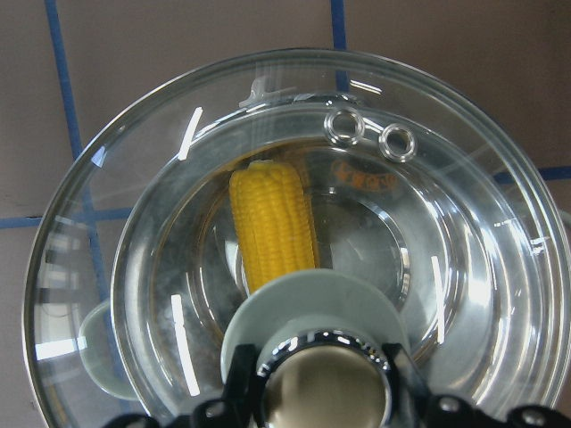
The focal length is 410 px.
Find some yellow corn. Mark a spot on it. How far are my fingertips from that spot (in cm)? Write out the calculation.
Where the fingertips would meet: pixel (318, 366), depth ≈ 16.0 cm
Yellow corn: pixel (270, 209), depth ≈ 25.1 cm
Ahead = object depth - fingertip depth = 25.1 - 16.0 = 9.1 cm
Right of the fingertips ≈ -2.3 cm
Down from the fingertips ≈ -6.2 cm
Straight-line distance = √(ahead² + right² + down²) = √(9.1² + (-2.3)² + (-6.2)²) = 11.2 cm
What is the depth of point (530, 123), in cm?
31.9
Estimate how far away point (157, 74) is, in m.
0.348
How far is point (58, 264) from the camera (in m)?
0.188
